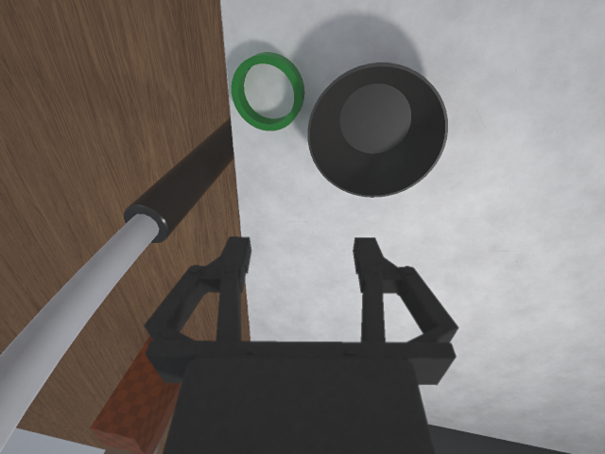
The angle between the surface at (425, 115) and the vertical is 33 degrees.
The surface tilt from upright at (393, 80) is 39 degrees.
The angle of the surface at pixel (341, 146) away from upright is 39 degrees.
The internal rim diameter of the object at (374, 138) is 6.2 inches.
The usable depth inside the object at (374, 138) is 2.6 inches.
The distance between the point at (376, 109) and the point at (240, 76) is 7.2 inches.
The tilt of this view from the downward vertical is 37 degrees.
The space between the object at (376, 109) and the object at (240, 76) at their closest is 1.2 inches.
